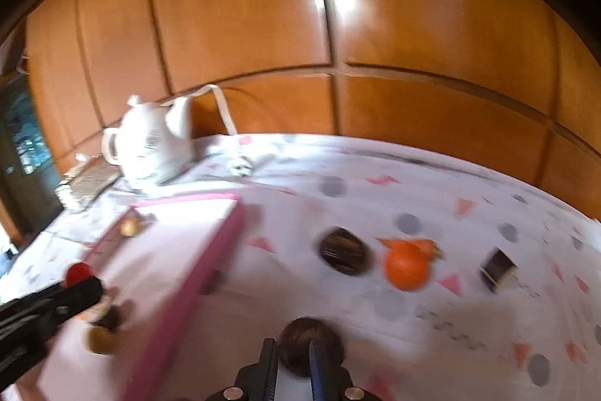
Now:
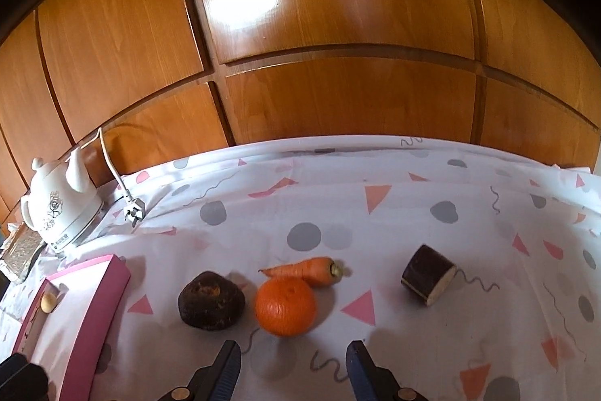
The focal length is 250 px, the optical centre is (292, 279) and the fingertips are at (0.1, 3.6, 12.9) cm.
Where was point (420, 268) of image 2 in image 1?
[497, 263]
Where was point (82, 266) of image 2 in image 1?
[191, 198]
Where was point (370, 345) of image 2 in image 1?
[458, 309]
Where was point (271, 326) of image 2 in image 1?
[398, 279]
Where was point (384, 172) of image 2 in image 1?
[467, 191]
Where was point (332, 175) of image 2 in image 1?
[425, 183]
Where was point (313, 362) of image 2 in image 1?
[419, 312]
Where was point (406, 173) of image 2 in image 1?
[481, 197]
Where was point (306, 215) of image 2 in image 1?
[408, 208]
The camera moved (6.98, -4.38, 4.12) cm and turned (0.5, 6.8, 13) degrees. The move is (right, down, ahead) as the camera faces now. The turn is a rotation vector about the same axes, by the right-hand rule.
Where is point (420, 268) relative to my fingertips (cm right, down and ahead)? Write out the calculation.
Same point in image 1: (497, 263)
Lens distortion: too large to triangulate
Estimated depth: about 14.4 cm
Right of the camera: about 8.2 cm
Down from the camera: about -0.7 cm
From the fingertips = (right, down, depth) - fingertips = (8.2, -0.7, 14.4) - (0.1, 3.6, 12.9) = (8.1, -4.3, 1.5) cm
Is that point where the fingertips would close? no
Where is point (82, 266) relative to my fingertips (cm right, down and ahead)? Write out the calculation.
Same point in image 1: (191, 198)
Lens distortion: too large to triangulate
Estimated depth: about 21.7 cm
Right of the camera: about -24.8 cm
Down from the camera: about -1.5 cm
From the fingertips = (right, down, depth) - fingertips = (-24.8, -1.5, 21.7) - (0.1, 3.6, 12.9) = (-24.9, -5.1, 8.8) cm
Is that point where the fingertips would close? no
